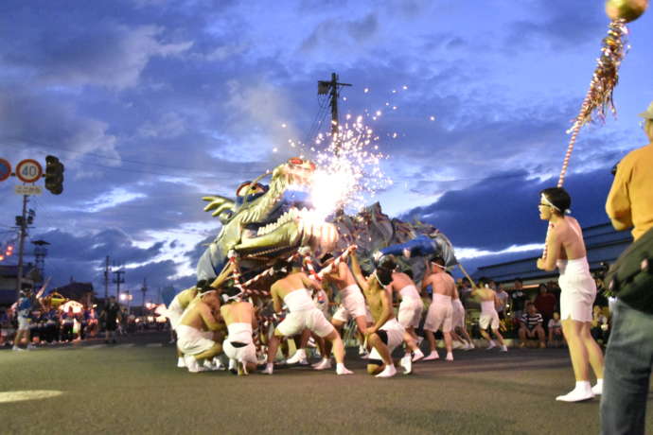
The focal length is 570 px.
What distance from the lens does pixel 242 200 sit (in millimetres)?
10094

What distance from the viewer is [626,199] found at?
2.77m

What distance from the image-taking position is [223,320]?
8.79 m

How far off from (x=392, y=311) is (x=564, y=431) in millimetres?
3526

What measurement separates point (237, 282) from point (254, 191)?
1.85 m

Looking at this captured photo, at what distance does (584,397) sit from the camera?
4902 mm

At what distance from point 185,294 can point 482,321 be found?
6.56 metres

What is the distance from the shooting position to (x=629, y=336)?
88.6 inches

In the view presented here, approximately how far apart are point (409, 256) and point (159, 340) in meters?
14.0

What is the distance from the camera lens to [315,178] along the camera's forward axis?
29.4 feet

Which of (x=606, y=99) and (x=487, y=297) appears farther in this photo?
(x=487, y=297)

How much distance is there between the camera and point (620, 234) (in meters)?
19.3

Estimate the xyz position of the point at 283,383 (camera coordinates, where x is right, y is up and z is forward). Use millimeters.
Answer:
(-502, -1936, 6656)

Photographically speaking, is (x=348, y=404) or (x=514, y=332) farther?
(x=514, y=332)

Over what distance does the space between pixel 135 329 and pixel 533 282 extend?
41.5 metres

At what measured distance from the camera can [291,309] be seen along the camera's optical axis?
7734 mm

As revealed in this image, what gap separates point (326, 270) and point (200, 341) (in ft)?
7.16

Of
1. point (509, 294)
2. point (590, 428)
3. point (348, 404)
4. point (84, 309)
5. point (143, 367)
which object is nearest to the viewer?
point (590, 428)

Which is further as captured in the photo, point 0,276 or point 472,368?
point 0,276

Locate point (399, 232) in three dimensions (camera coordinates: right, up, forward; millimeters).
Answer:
(2138, -428, 16641)

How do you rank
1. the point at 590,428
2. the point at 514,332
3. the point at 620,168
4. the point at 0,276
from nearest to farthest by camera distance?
the point at 620,168
the point at 590,428
the point at 514,332
the point at 0,276

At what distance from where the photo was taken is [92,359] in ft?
38.5

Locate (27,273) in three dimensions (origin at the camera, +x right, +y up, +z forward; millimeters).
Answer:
(-28141, -5307, 53812)
